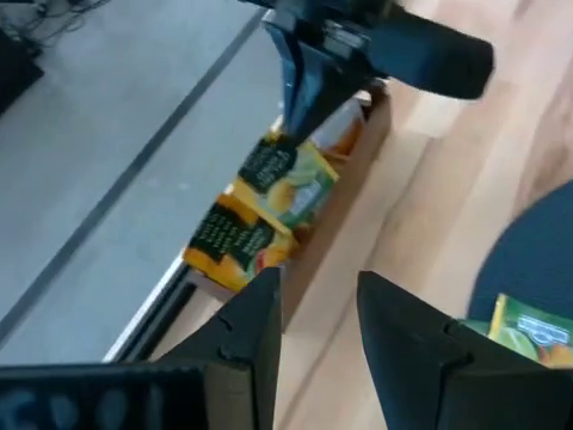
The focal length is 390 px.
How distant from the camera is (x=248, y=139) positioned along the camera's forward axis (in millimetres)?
1582

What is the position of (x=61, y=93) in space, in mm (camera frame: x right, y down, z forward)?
(-1212, -652, 2077)

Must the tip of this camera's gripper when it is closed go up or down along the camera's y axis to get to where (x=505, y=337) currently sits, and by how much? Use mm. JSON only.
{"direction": "down", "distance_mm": 71}

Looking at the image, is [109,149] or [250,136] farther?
[109,149]

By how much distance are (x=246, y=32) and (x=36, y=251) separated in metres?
1.397

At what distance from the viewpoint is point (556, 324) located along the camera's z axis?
0.280 m

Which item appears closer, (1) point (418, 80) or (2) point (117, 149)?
(1) point (418, 80)

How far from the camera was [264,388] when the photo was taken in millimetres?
77

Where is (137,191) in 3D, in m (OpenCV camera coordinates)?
(-0.615, -0.096, 1.600)

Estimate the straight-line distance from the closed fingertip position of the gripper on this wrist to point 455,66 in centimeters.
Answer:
12.8

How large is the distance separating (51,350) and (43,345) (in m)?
0.048

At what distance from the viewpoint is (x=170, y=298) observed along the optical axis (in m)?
0.365

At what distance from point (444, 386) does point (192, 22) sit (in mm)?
2373

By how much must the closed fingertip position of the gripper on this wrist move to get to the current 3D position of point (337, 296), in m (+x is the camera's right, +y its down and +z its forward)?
(0.034, 0.052, 0.230)

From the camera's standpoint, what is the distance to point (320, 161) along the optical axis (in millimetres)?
350

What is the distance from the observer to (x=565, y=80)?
15.19 inches

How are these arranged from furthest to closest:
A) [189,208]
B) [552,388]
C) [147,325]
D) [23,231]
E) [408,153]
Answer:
1. [23,231]
2. [189,208]
3. [408,153]
4. [147,325]
5. [552,388]

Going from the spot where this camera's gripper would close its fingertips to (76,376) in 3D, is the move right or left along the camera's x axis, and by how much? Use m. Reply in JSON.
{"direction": "left", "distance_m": 0.030}

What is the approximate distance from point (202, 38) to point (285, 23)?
6.545ft

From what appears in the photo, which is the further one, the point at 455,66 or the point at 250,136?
the point at 250,136

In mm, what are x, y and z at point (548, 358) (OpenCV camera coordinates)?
(187, 103, 271)

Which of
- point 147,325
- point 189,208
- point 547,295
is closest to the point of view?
point 547,295

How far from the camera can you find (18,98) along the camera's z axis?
2126 mm

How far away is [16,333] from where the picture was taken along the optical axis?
55.75 inches

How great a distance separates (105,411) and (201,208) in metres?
1.465

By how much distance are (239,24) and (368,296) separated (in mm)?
2162

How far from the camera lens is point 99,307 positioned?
1.372 m
